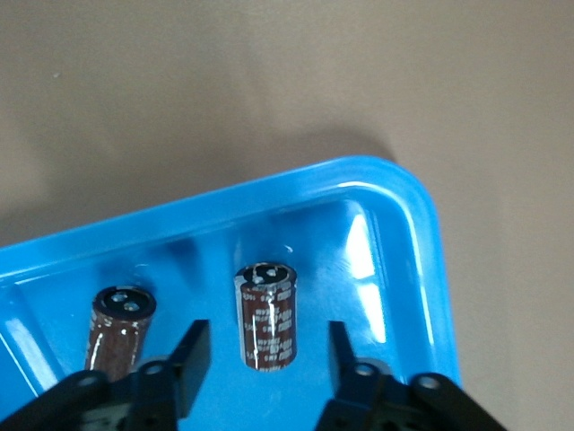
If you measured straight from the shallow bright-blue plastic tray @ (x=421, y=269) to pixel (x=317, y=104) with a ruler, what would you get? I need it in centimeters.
roughly 8.9 cm
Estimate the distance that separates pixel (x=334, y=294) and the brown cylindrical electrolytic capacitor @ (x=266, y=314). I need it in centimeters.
roughly 4.5 cm
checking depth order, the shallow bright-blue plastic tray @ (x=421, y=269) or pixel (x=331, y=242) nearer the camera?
the shallow bright-blue plastic tray @ (x=421, y=269)
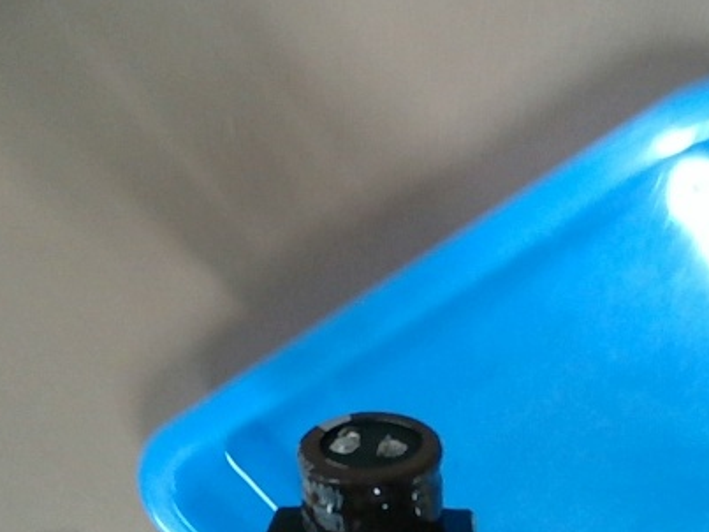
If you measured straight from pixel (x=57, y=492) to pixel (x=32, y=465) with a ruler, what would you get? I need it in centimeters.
roughly 1.6 cm
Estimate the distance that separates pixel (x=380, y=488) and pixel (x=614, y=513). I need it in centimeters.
roughly 17.2 cm
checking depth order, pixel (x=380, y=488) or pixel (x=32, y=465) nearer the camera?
pixel (x=380, y=488)
